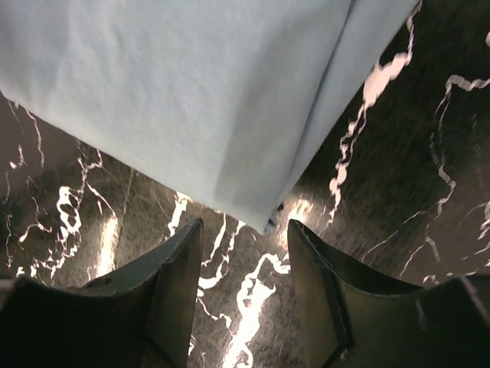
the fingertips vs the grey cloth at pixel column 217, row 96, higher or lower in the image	lower
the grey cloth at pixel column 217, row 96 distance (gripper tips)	6.8 centimeters
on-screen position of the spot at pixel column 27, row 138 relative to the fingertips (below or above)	above
